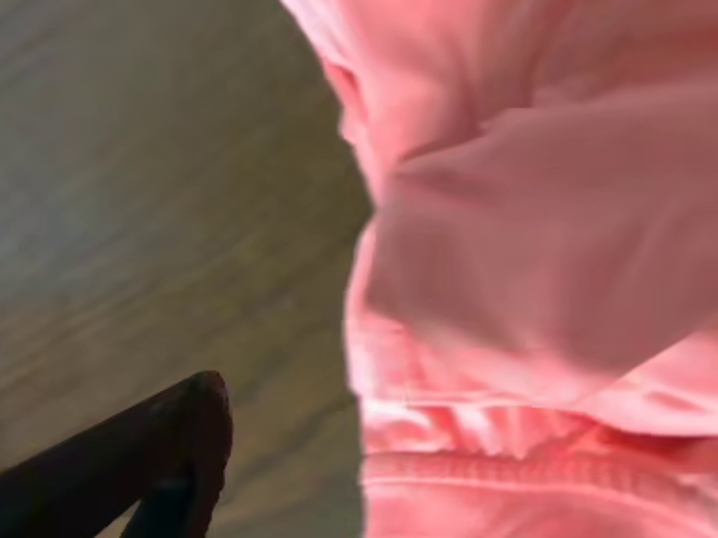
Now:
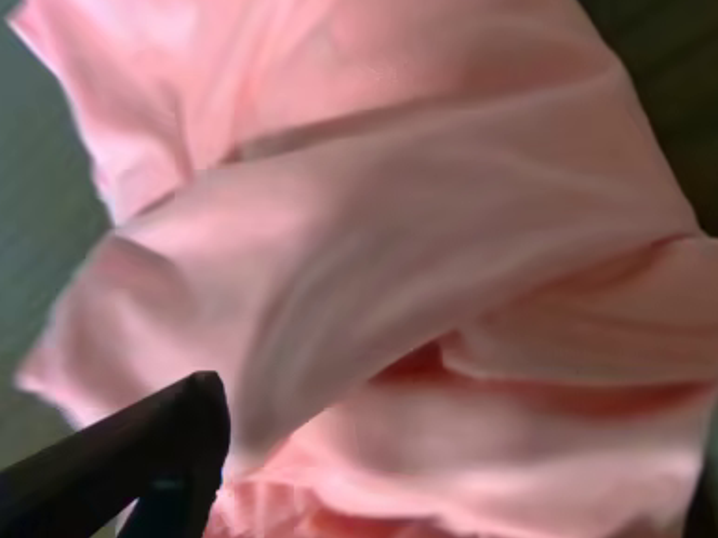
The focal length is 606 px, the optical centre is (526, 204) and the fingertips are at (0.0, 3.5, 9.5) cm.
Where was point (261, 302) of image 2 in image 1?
[614, 236]
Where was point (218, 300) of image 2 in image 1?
[564, 233]
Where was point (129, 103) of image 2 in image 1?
[403, 43]
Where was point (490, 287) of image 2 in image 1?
out of view
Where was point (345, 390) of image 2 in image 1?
[711, 317]
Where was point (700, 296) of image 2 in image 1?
out of view
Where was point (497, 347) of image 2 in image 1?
out of view
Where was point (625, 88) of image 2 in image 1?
out of view
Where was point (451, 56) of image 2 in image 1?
out of view
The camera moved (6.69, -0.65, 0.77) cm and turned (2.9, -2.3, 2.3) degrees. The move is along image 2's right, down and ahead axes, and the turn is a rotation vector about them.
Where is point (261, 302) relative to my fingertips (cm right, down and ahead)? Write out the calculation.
In image 1: (614, 236)
Lens distortion: small
Without the rotation = (614, 236) rotated by (-2.9, 2.3, -2.3) degrees = (641, 263)
Disparity in x = 641 − 261 = 380 px
Pixels from centre = 641 − 526 = 115 px
Depth = (focal length × move right − pixels from centre × move ahead) / disparity = (606 × 6.69 − 115 × 0.77) / 380 = (4054.14 − 88.55) / 380 = 3965.59 / 380 = 10.4 cm
Right of the camera = (x − centre x) × depth / focal length = (261 − 526) × 10.4 / 606 = -4.5 cm
Down from the camera = (y − centre y) × depth / focal length = (302 − 204) × 10.4 / 606 = 1.7 cm
From the fingertips = (right, down, depth) − fingertips = (-4.5, 1.7, 10.4) − (0.0, 3.5, 9.5) = (-4.5, -1.8, 0.9) cm
Would the fingertips close on that exact spot? no
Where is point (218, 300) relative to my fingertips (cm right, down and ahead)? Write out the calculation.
In image 1: (564, 233)
Lens distortion: small
Without the rotation = (564, 233) rotated by (-2.9, 2.3, -2.3) degrees = (590, 262)
Disparity in x = 590 − 218 = 372 px
Pixels from centre = 590 − 526 = 64 px
Depth = (focal length × move right − pixels from centre × move ahead) / disparity = (606 × 6.69 − 64 × 0.77) / 372 = (4054.14 − 49.28) / 372 = 4004.86 / 372 = 10.8 cm
Right of the camera = (x − centre x) × depth / focal length = (218 − 526) × 10.8 / 606 = -5.5 cm
Down from the camera = (y − centre y) × depth / focal length = (300 − 204) × 10.8 / 606 = 1.7 cm
From the fingertips = (right, down, depth) − fingertips = (-5.5, 1.7, 10.8) − (0.0, 3.5, 9.5) = (-5.5, -1.8, 1.3) cm
Would the fingertips close on that exact spot? no
